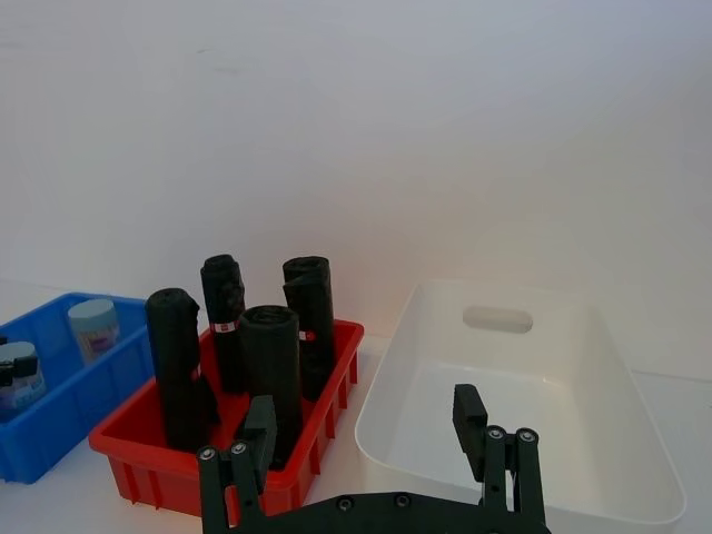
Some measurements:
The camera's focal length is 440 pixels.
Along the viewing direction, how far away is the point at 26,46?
about 606 millimetres
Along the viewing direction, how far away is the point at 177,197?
about 631 millimetres
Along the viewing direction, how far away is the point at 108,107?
about 607 millimetres
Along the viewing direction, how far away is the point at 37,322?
about 544 millimetres
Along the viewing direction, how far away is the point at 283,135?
about 554 millimetres
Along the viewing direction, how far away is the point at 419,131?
about 505 millimetres
